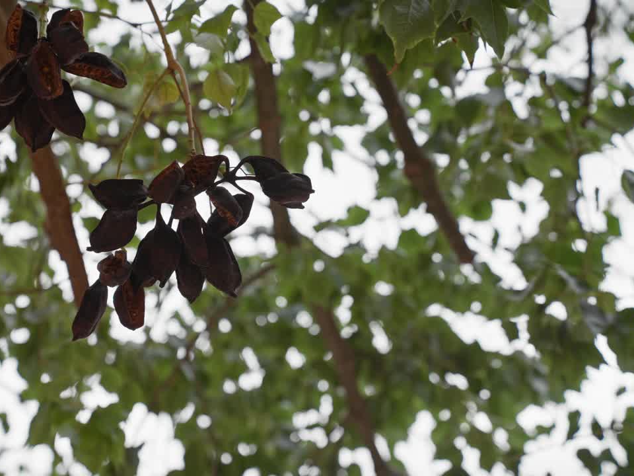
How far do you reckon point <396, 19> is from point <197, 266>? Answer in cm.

26.5 centimeters

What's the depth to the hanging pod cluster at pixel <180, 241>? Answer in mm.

738 millimeters

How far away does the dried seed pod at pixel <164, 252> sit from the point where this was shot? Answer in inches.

28.8 inches

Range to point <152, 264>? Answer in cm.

73.3 centimeters

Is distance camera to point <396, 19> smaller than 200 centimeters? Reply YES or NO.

YES

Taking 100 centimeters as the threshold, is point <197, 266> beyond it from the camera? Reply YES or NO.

NO

